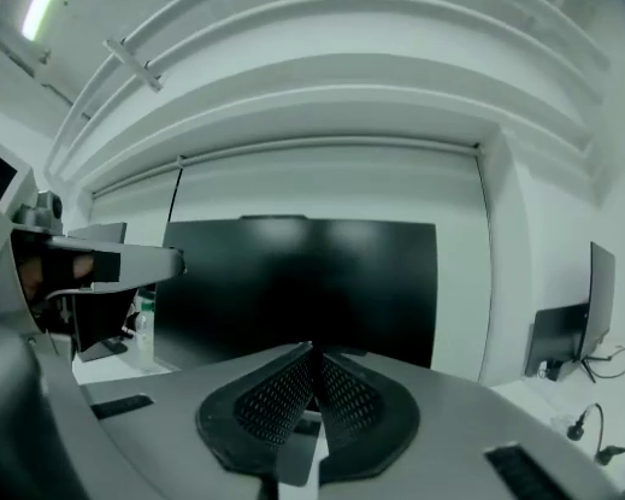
Query: Where along the depth axis is the surface at (387, 215), counting from the camera? Answer in centimeters. Answer in a sentence.
Result: The distance between the camera and the surface at (387, 215) comes out to 73 centimetres.
Query: Find the depth of the surface at (208, 298). Answer in centimeters. Answer in a sentence.
Result: The estimated depth of the surface at (208, 298) from the camera is 29 centimetres.
Query: Give the depth of the surface at (351, 300) relative to the camera. Answer in centimeters. Answer in a sentence.
Result: The range from the camera to the surface at (351, 300) is 25 centimetres.
Query: Quick check: how far is the surface at (266, 204) from the surface at (387, 215)? Answer in centimeters. Answer in a sentence.
Result: The distance of the surface at (266, 204) from the surface at (387, 215) is about 55 centimetres.
Query: Please determine how far apart the surface at (316, 142) and the surface at (208, 298) are. Answer in centimeters. Answer in a sentence.
Result: Measured point to point, the surface at (316, 142) and the surface at (208, 298) are 83 centimetres apart.
Query: distance from camera to the surface at (316, 142)? Answer in centimeters. Answer in a sentence.
Result: The camera sees the surface at (316, 142) at a depth of 81 centimetres.
Query: How far from the camera would you say the surface at (266, 204) is? Answer in centimeters. Answer in a sentence.
Result: The surface at (266, 204) is at a depth of 83 centimetres.
Query: What's the length of the vector from the surface at (217, 205) to the surface at (383, 301)? Answer in centimeters. Answer in a sentence.
Result: The straight-line distance between the surface at (217, 205) and the surface at (383, 301) is 93 centimetres.
